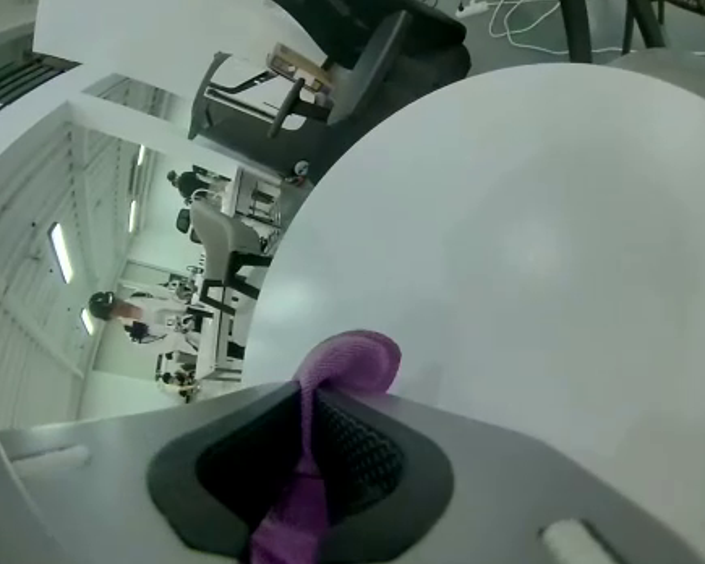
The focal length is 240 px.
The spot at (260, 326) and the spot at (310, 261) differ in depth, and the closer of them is the spot at (310, 261).
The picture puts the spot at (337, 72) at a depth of 202.5cm.
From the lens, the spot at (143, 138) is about 159.1cm away.
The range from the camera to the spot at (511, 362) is 10.9cm.
